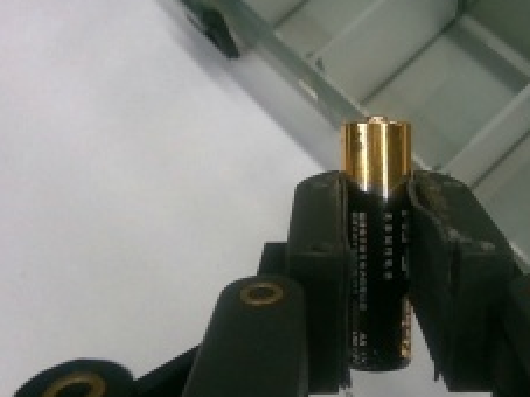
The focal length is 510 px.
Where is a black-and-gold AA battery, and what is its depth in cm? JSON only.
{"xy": [372, 138], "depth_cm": 8.9}
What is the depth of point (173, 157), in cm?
18.5
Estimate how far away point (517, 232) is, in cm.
16.2
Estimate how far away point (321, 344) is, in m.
0.077
